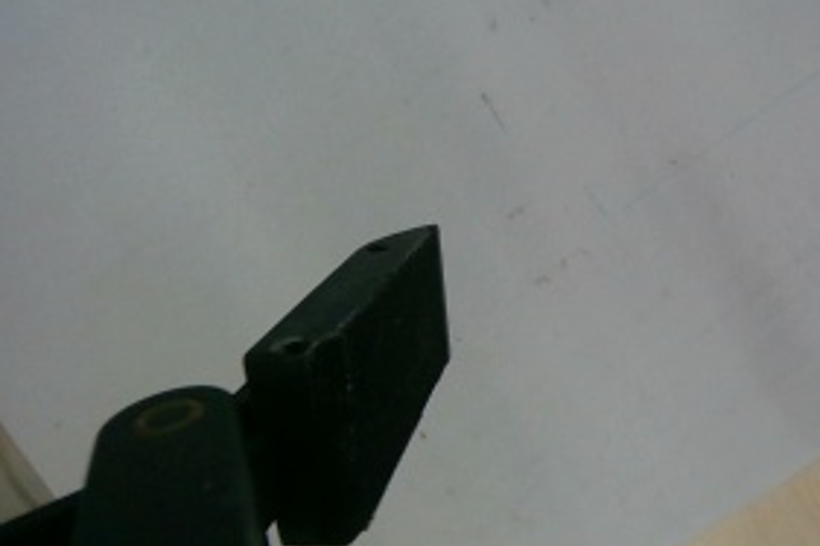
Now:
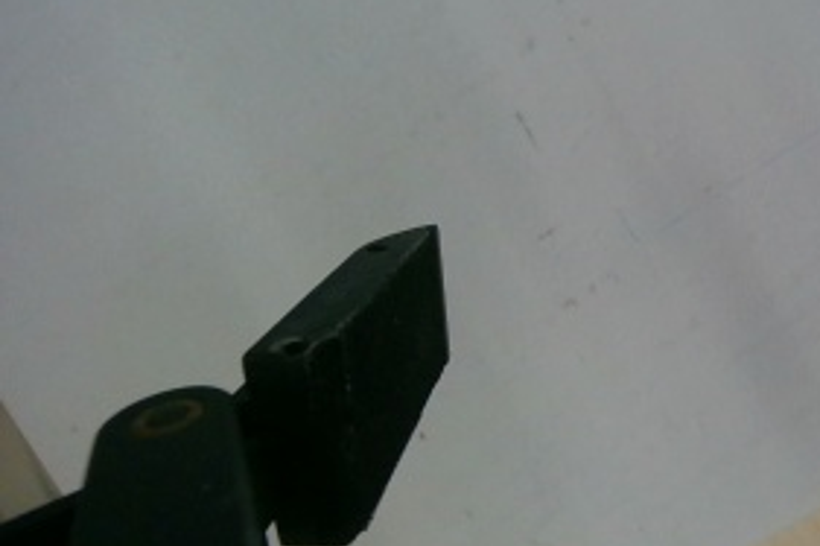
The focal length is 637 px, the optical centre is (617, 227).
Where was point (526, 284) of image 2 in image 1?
[499, 263]
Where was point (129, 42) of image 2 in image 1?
[98, 39]
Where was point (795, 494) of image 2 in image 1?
[772, 461]
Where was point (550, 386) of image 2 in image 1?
[526, 363]
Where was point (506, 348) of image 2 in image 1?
[481, 327]
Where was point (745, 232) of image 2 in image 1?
[712, 202]
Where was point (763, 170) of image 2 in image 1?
[727, 141]
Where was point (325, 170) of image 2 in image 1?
[296, 159]
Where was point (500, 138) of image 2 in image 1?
[467, 120]
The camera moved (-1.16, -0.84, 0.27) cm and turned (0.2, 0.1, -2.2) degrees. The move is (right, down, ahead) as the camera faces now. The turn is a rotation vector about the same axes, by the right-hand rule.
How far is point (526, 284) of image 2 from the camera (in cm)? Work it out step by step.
Match in image 1: (499, 263)
Lens distortion: small
With the camera's turn undone = (499, 263) rotated by (-0.2, -0.1, 2.2) degrees = (496, 261)
Parallax in x = 496 − 526 = -30 px
Pixels from centre = 496 − 617 = -121 px
Depth = (focal length × move right − pixels from centre × move ahead) ÷ parallax = (637 × (-1.16) − (-121) × 0.27) ÷ (-30) = (-738.92 − (-32.67)) ÷ (-30) = -706.25 ÷ (-30) = 23.5 cm
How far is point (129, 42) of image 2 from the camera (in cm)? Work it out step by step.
Match in image 1: (98, 39)
Lens distortion: small
With the camera's turn undone = (98, 39) rotated by (-0.2, -0.1, 2.2) degrees = (104, 21)
Parallax in x = 104 − 129 = -25 px
Pixels from centre = 104 − 617 = -513 px
Depth = (focal length × move right − pixels from centre × move ahead) ÷ parallax = (637 × (-1.16) − (-513) × 0.27) ÷ (-25) = (-738.92 − (-138.51)) ÷ (-25) = -600.41 ÷ (-25) = 24.0 cm
